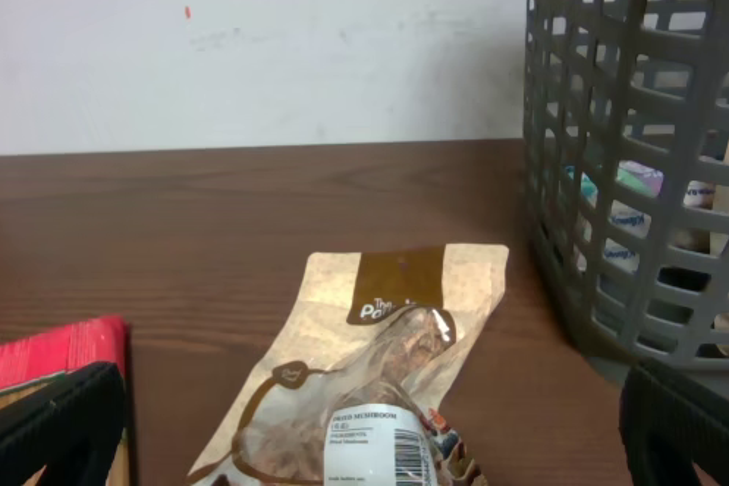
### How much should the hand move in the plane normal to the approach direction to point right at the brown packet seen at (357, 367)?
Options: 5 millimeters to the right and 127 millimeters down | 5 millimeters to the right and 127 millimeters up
5 millimeters to the right and 127 millimeters down

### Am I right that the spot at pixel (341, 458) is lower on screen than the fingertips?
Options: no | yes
yes

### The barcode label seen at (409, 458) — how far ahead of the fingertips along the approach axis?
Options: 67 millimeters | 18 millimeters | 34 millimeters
67 millimeters

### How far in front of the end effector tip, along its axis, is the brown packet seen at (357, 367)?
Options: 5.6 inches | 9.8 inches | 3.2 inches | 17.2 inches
5.6 inches

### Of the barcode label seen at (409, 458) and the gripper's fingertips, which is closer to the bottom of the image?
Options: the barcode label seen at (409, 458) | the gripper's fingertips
the barcode label seen at (409, 458)

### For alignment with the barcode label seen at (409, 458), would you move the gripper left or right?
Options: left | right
right

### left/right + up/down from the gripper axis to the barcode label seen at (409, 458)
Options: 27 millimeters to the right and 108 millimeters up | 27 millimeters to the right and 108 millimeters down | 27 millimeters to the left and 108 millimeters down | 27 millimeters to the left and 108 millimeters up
27 millimeters to the right and 108 millimeters down

